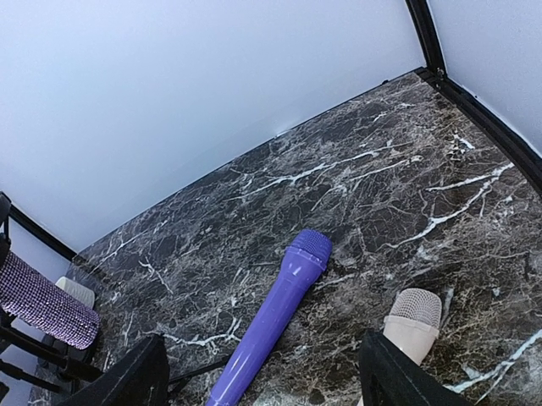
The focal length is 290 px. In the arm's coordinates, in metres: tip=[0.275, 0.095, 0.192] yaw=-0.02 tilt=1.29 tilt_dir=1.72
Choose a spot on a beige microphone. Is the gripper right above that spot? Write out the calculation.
Beige microphone: pixel (412, 321)
Where the gripper would land: (372, 393)
Gap right in the image ≈ 0.049 m
Gap up in the image ≈ 0.042 m
Image right, in the arm's axes = (cos(yaw), sin(yaw)) = (cos(-0.02), sin(-0.02)) = (1.000, -0.020)
Image up, in the arm's axes = (-sin(yaw), cos(yaw)) = (0.020, 1.000)
Move = gap right · image right + gap up · image up = 0.049 · (1.000, -0.020) + 0.042 · (0.020, 1.000) = (0.050, 0.041) m
Goal = tip + move = (0.275, 0.095) + (0.050, 0.041) = (0.325, 0.136) m
Length of the move = √(0.050² + 0.041²) = 0.065 m
Lined up (within 0.02 m)? 0.065 ≥ 0.02, so no
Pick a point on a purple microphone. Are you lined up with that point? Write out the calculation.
Purple microphone: pixel (307, 254)
Where the gripper would land: (372, 393)
Gap right in the image ≈ -0.033 m
Gap up in the image ≈ 0.143 m
Image right, in the arm's axes = (cos(yaw), sin(yaw)) = (cos(-0.02), sin(-0.02)) = (1.000, -0.020)
Image up, in the arm's axes = (-sin(yaw), cos(yaw)) = (0.020, 1.000)
Move = gap right · image right + gap up · image up = -0.033 · (1.000, -0.020) + 0.143 · (0.020, 1.000) = (-0.030, 0.144) m
Goal = tip + move = (0.275, 0.095) + (-0.030, 0.144) = (0.245, 0.239) m
Length of the move = √((-0.030)² + 0.144²) = 0.147 m
Lined up (within 0.02 m)? 0.147 ≥ 0.02, so no
